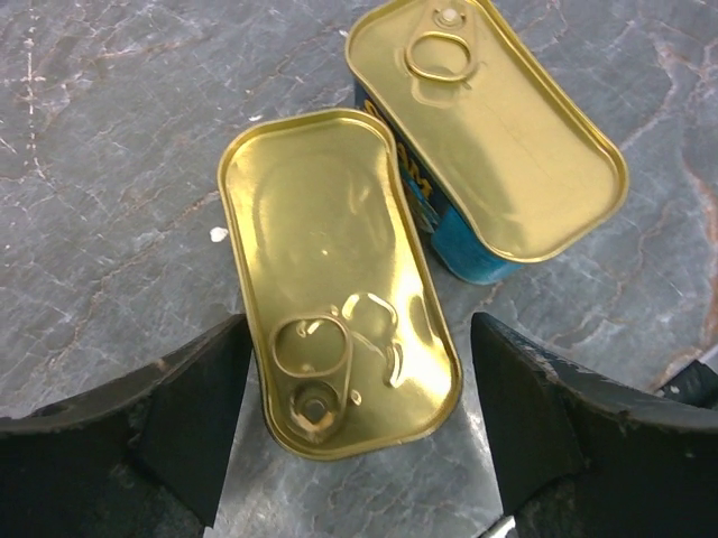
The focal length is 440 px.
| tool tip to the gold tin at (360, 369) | 1.2 inches |
